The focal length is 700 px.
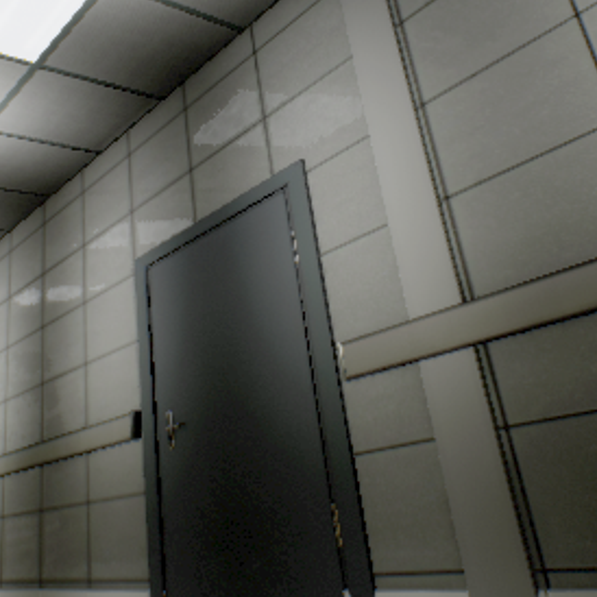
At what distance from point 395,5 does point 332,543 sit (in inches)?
104

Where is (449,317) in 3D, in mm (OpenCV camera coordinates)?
(642, 50, 3071)

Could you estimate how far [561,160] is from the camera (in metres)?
2.75

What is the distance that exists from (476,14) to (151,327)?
3.05 m

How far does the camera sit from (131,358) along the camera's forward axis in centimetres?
514

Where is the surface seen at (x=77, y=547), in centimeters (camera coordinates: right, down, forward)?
(-161, 173, 552)

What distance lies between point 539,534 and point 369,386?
95 centimetres

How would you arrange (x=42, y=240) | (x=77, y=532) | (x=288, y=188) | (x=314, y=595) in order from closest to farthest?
(x=314, y=595)
(x=288, y=188)
(x=77, y=532)
(x=42, y=240)

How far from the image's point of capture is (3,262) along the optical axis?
286 inches

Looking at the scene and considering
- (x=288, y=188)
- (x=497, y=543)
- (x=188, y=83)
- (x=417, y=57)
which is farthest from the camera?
(x=188, y=83)

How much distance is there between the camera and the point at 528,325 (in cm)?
280

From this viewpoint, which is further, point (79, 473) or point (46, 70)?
point (79, 473)

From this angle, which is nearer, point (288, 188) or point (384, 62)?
point (384, 62)

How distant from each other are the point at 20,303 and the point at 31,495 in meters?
1.72

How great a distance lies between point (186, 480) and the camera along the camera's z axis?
4518mm

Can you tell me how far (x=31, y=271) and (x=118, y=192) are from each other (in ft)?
5.63

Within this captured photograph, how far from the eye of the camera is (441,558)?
3161 millimetres

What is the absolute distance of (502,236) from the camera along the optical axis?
9.66 feet

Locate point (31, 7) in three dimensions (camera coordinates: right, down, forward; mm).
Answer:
(-1581, -1714, 3811)

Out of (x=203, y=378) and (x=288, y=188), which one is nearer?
(x=288, y=188)

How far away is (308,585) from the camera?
12.2 feet

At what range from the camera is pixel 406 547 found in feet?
10.8

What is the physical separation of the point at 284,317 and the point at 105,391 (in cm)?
208
